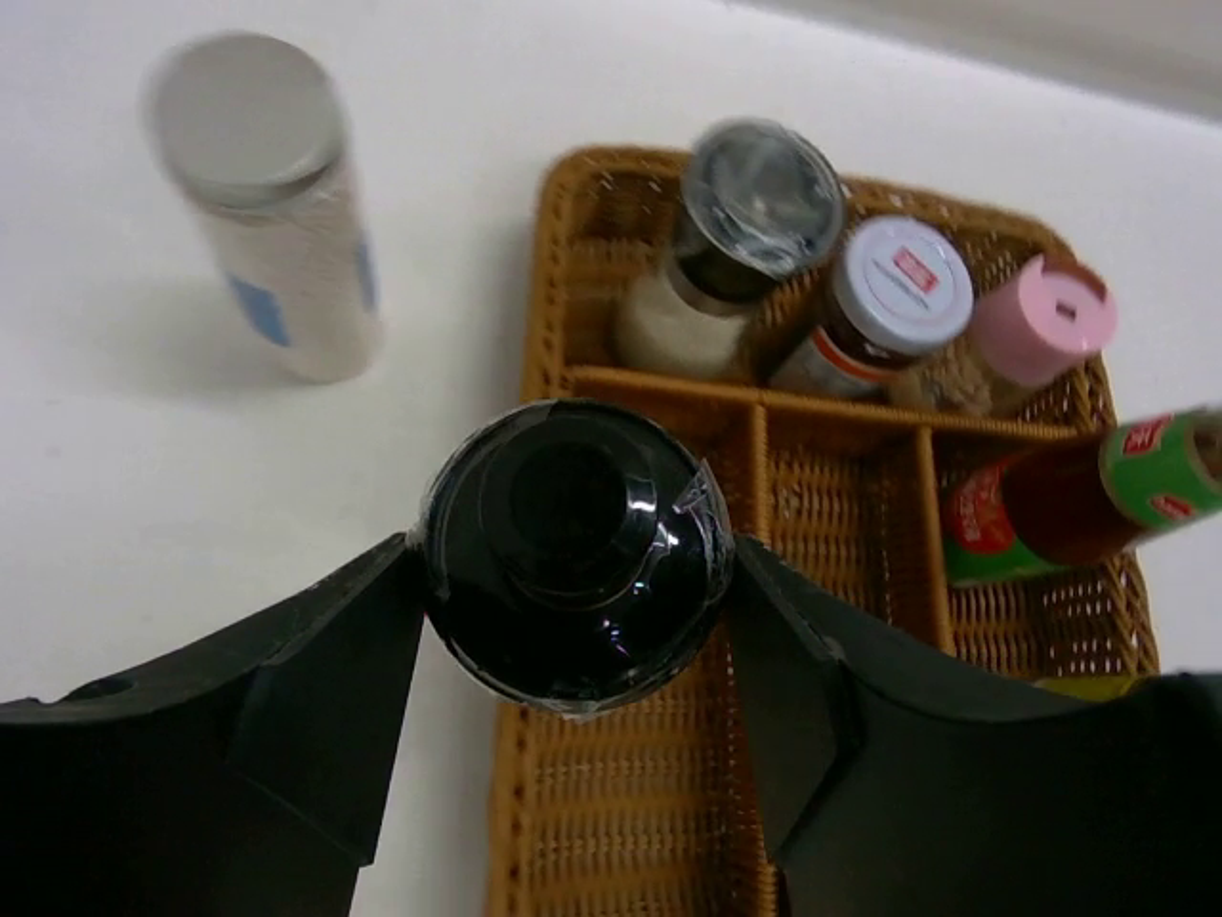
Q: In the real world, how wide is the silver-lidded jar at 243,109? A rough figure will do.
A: I'd say 2 in.
